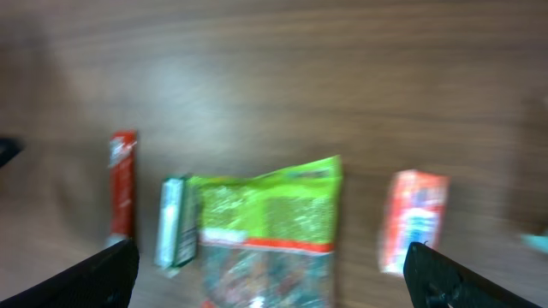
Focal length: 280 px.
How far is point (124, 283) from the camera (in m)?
0.086
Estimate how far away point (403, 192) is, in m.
0.194
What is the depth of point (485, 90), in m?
0.225
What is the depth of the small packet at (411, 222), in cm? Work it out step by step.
Physical size ≈ 7.2 cm
Edge pixels: (401, 275), (422, 173)
Size in the image = √((422 - 401)² + (275 - 173)²) = 104 px
Distance = focal length · physical size / size in the image = 280 · 7.2 / 104 = 19.4 cm
